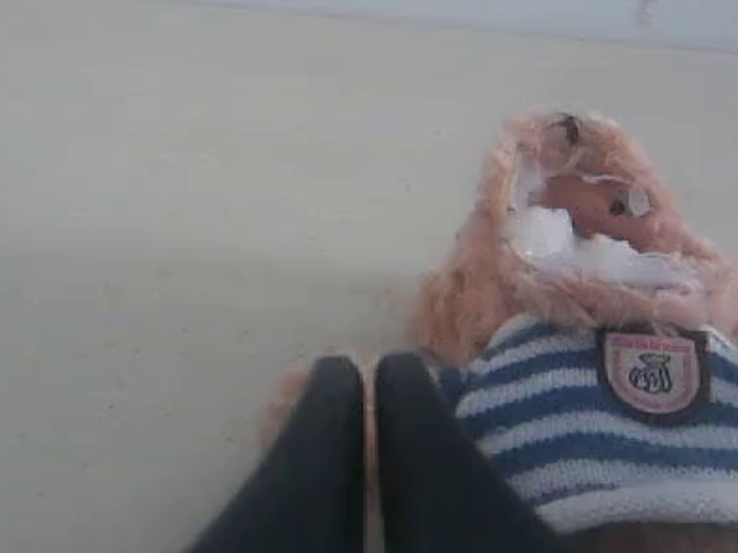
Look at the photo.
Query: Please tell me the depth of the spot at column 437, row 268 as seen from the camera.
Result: about 44.4 cm
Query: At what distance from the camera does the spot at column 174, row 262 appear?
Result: about 43.5 cm
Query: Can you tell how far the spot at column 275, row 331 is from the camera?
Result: about 40.3 cm
